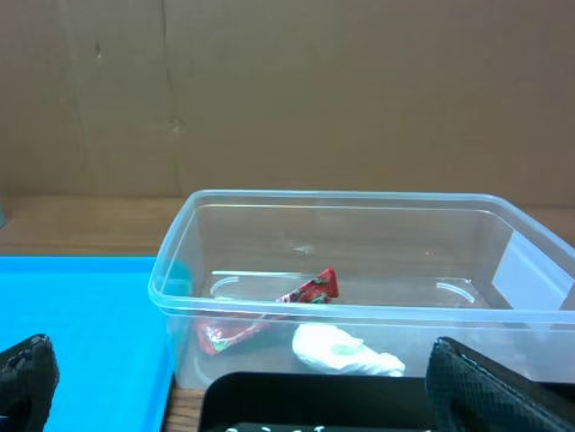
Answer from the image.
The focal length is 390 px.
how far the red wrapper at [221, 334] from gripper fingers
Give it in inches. 7
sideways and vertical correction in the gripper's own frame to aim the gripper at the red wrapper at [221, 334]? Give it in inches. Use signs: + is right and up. -1, -5
